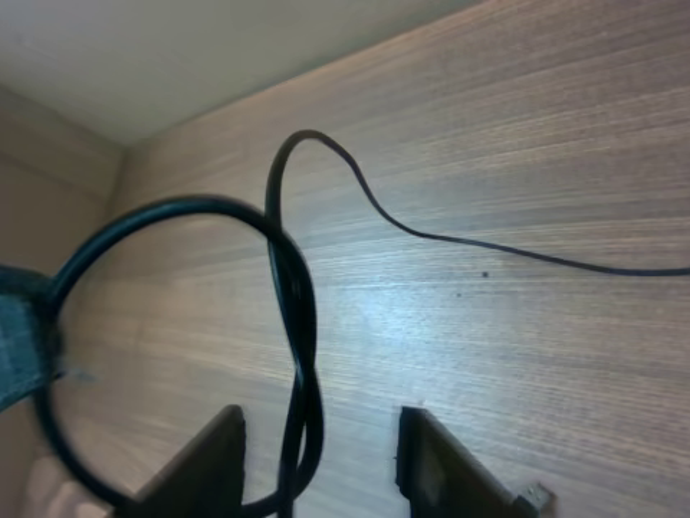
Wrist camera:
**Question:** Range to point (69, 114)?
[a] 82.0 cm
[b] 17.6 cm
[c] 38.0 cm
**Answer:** a

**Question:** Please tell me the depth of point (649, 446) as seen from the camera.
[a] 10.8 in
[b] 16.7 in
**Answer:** a

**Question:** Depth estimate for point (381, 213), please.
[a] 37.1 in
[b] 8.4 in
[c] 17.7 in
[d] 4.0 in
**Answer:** c

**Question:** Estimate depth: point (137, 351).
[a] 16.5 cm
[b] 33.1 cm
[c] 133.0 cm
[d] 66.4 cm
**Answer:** d

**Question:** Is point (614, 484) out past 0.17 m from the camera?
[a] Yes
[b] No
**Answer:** a

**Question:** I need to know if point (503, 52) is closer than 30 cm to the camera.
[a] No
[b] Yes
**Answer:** a

